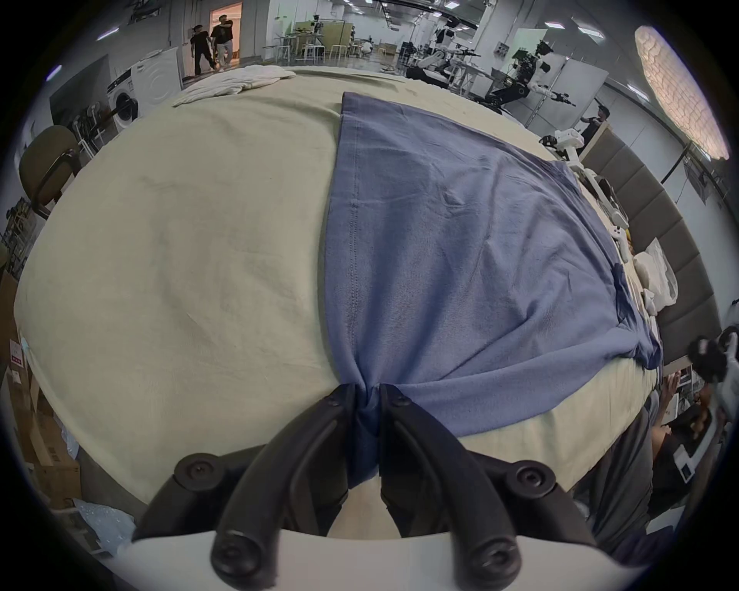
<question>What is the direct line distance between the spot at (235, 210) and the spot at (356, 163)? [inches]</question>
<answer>That's roughly 4.6 inches.</answer>
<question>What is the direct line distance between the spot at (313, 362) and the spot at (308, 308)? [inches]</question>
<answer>That's roughly 1.2 inches.</answer>
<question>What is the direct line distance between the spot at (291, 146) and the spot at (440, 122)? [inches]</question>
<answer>That's roughly 9.6 inches.</answer>
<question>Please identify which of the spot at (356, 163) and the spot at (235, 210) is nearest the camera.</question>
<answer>the spot at (235, 210)</answer>
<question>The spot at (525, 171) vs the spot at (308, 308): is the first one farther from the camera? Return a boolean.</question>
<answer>true</answer>
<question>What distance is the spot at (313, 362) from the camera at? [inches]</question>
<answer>I'd estimate 4.5 inches.</answer>
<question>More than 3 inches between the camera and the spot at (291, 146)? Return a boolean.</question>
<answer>true</answer>
